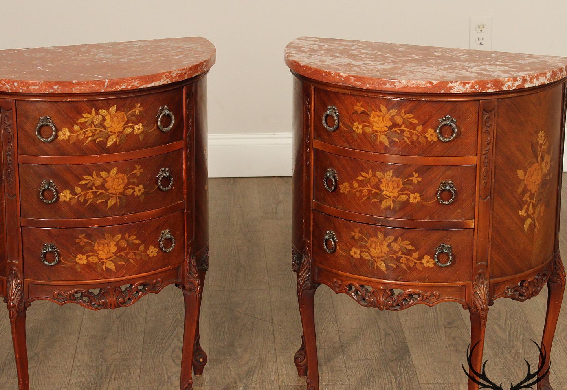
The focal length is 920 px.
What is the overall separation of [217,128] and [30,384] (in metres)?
1.78

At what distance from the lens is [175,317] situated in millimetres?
2673

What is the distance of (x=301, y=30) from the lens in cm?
374

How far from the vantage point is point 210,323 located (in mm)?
2640

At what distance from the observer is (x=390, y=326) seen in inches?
103

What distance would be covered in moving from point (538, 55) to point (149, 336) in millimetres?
1272

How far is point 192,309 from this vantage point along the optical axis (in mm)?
2095

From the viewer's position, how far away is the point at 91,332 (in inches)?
101

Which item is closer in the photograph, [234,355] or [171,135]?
[171,135]

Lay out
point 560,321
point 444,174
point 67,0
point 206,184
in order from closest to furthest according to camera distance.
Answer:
point 444,174
point 206,184
point 560,321
point 67,0

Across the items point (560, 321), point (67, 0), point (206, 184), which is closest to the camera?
point (206, 184)

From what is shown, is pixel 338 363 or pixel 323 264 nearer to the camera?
pixel 323 264

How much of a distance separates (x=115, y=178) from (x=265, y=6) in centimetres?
198

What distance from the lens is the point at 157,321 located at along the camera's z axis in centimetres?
264

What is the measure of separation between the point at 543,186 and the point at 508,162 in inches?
5.2

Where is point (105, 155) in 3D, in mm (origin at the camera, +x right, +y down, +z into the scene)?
(-363, -80, 1867)

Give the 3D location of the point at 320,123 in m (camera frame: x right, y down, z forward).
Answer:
(0.08, -0.15, 1.96)

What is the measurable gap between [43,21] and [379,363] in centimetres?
207

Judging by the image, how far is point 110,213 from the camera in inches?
75.4

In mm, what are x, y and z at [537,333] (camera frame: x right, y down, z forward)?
(707, 387, 2586)

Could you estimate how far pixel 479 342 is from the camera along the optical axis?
6.53ft

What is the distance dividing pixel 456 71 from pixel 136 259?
2.55 ft

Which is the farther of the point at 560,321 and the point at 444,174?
the point at 560,321
